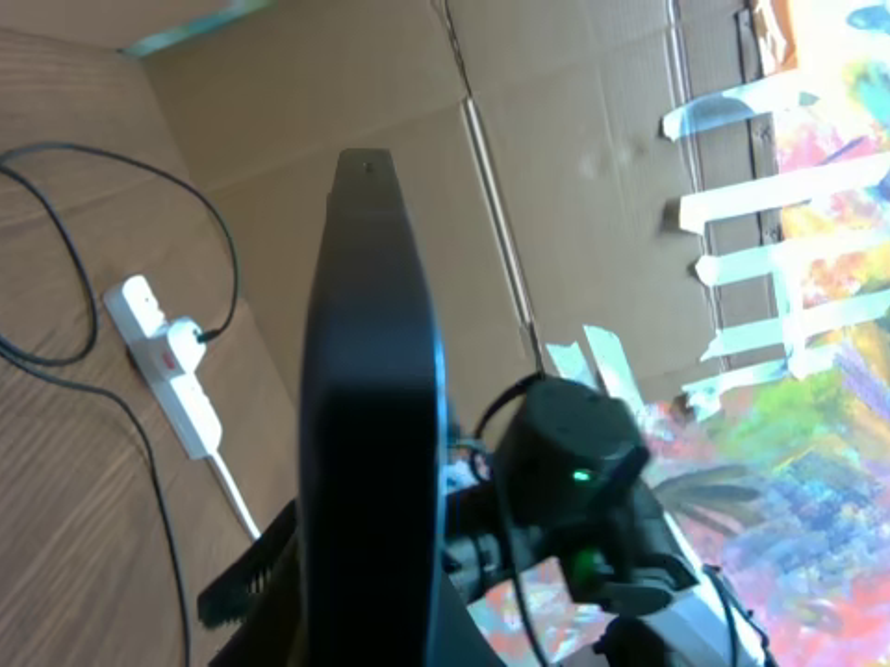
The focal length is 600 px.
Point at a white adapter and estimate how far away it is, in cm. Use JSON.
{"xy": [167, 349], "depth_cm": 58.8}
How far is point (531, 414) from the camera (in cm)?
30.4
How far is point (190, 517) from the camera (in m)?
0.615
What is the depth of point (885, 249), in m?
0.975
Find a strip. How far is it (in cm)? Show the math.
Position in the image: (788, 188)
Opposite edges: (679, 217), (889, 169)
Apparent size = √((889 - 679)² + (217 - 169)²) = 215 px
Real size ≈ 32.5 cm
Distance from the camera = focal length · real size / apparent size = 600 · 32.5 / 215 = 90.7 cm
